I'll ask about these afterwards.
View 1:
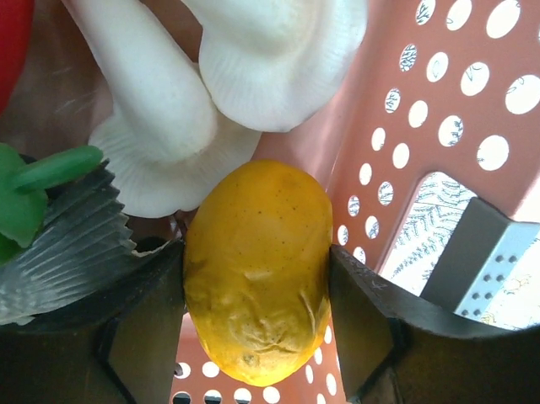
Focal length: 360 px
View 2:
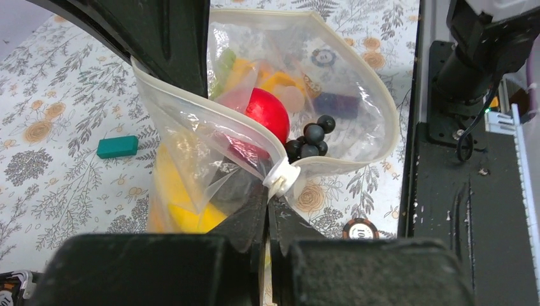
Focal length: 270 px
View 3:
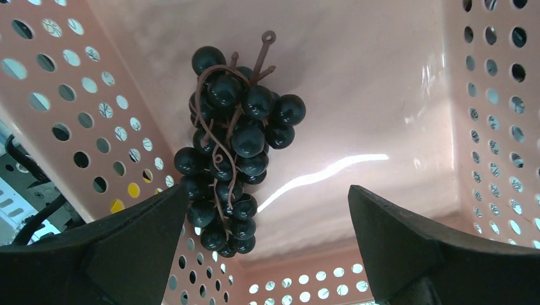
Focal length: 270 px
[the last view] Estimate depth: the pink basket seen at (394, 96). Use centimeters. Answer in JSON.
{"value_cm": 17.5}
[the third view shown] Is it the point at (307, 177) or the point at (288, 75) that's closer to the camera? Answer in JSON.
{"value": "point at (288, 75)"}
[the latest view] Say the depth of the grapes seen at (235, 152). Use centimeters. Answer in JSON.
{"value_cm": 16.2}
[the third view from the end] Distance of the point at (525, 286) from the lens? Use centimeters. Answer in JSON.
{"value_cm": 24.2}
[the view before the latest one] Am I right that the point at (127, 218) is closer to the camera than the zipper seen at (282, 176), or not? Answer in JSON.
{"value": false}
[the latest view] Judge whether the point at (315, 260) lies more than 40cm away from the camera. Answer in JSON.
{"value": false}
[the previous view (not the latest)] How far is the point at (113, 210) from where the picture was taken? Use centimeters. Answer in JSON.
{"value_cm": 34.1}
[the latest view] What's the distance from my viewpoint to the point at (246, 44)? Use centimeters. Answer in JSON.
{"value_cm": 16.7}
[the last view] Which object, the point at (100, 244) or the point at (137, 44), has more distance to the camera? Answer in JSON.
{"value": "point at (137, 44)"}
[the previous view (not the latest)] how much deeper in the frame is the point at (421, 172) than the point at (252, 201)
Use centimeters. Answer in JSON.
{"value_cm": 22.8}
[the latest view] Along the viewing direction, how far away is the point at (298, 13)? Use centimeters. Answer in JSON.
{"value_cm": 15.8}
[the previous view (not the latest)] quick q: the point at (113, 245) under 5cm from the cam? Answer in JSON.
{"value": true}
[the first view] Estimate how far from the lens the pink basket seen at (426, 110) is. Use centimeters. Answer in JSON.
{"value_cm": 11.3}
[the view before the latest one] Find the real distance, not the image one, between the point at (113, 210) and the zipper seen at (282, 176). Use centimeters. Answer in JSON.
{"value_cm": 30.0}
